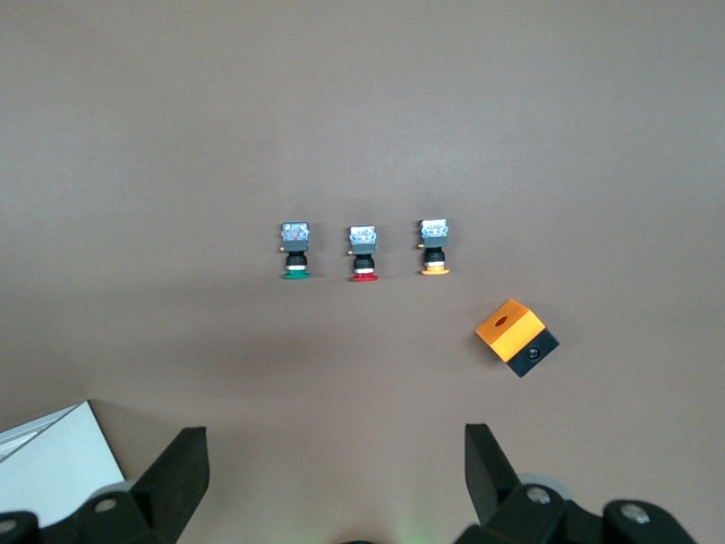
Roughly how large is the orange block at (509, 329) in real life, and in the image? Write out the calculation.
Real size: about 7.0 cm
Opposite edges: (490, 346), (530, 311)
Size in pixels = sqrt((530 - 490)^2 + (346 - 311)^2) = 53 px
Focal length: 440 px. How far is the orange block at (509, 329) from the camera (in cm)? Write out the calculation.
Depth = focal length * real size / size in pixels = 440 * 7.0 / 53 = 58.1 cm
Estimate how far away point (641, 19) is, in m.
0.589
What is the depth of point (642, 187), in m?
0.626
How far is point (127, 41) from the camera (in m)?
0.573
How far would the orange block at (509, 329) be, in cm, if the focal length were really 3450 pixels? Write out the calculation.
Depth = focal length * real size / size in pixels = 3450 * 7.0 / 53 = 455.7 cm
